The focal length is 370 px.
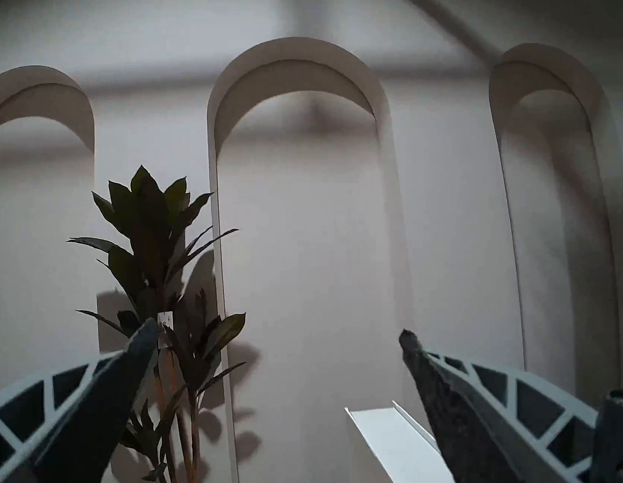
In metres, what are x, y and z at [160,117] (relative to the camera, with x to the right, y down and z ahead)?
(-0.636, -0.532, 1.473)

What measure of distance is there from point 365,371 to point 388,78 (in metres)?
1.324

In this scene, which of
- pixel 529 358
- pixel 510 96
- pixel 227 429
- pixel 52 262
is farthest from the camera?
pixel 510 96

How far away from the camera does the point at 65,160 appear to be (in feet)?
5.204

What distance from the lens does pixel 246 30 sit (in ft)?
5.129

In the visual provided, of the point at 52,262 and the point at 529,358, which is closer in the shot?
the point at 52,262

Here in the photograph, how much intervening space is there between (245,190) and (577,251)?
5.729 ft

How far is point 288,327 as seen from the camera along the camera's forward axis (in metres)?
1.631

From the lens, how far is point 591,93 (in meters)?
1.829

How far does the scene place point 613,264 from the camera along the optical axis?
184.5cm

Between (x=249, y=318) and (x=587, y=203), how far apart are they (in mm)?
1891

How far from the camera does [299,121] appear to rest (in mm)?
1744

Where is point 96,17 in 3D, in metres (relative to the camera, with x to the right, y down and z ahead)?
(-0.995, -1.055, 1.492)

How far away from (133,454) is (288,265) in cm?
102.7

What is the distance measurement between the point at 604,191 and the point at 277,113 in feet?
5.986

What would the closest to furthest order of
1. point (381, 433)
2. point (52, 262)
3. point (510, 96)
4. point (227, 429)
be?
point (381, 433) → point (227, 429) → point (52, 262) → point (510, 96)

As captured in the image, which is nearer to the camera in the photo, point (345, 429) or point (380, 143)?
point (345, 429)

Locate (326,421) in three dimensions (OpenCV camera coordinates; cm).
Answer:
(7.6, 81.6, 160.0)

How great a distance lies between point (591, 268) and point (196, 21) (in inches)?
91.79

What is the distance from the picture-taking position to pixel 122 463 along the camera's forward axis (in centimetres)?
130.6

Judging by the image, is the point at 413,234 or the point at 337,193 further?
the point at 337,193

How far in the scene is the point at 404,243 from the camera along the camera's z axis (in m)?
1.553

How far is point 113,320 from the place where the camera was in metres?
1.356
